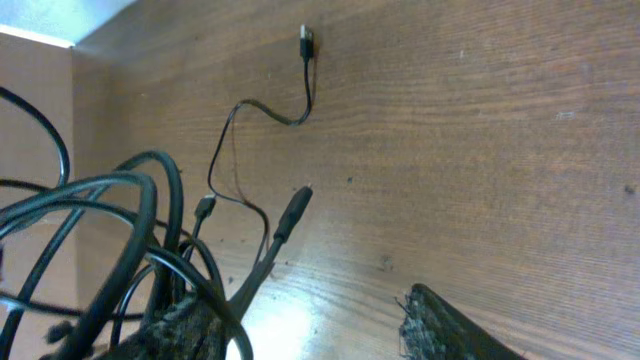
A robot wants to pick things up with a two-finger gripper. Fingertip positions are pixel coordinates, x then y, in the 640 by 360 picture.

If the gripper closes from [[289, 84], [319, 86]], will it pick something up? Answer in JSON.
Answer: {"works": false, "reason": "misses"}

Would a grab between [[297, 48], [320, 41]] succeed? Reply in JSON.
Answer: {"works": true}

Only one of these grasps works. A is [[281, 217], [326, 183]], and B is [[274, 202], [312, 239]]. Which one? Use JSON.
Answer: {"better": "B", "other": "slips"}

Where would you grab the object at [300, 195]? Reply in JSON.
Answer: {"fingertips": [[277, 213], [305, 236]]}

